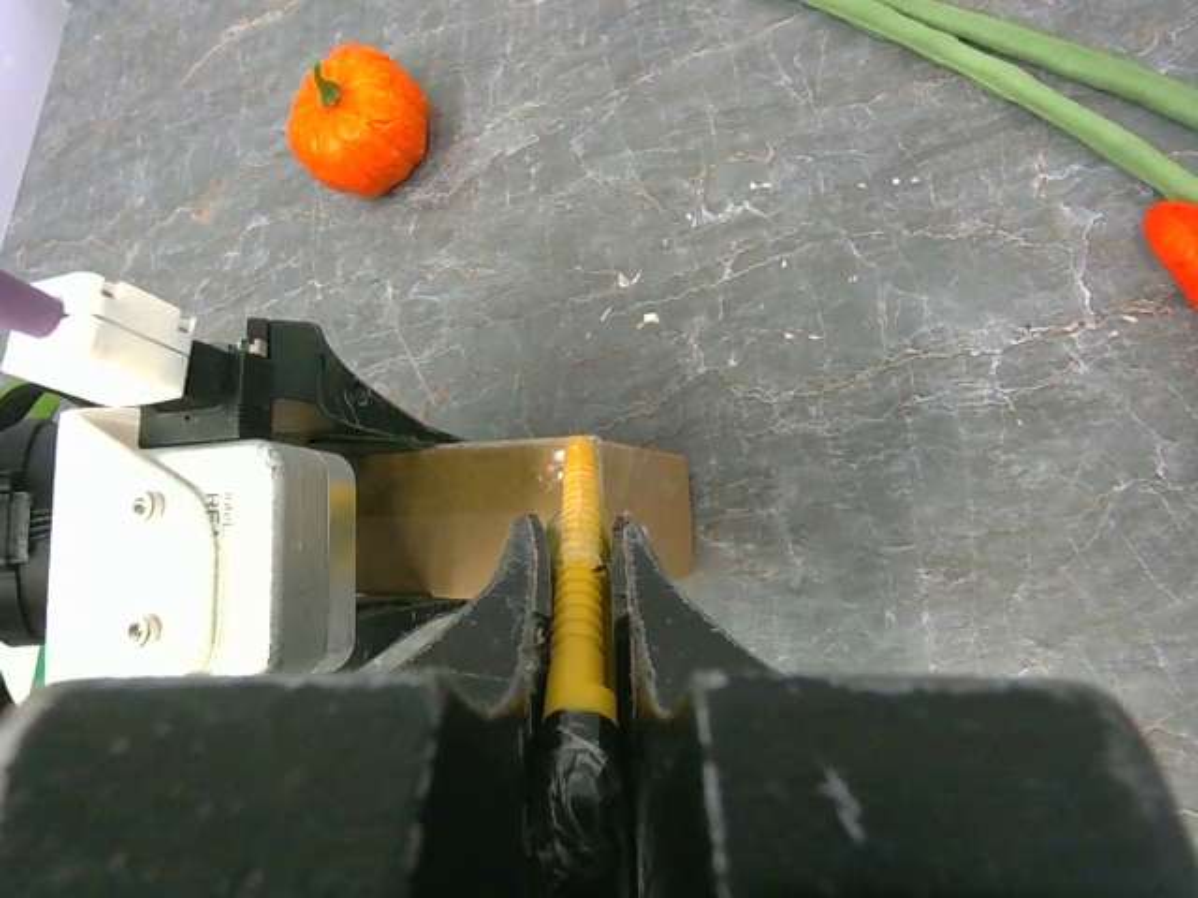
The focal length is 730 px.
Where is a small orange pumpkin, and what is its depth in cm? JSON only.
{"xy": [360, 111], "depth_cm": 37.9}
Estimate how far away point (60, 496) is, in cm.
12.5
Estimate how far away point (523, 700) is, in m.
0.068
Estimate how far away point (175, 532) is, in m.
0.118
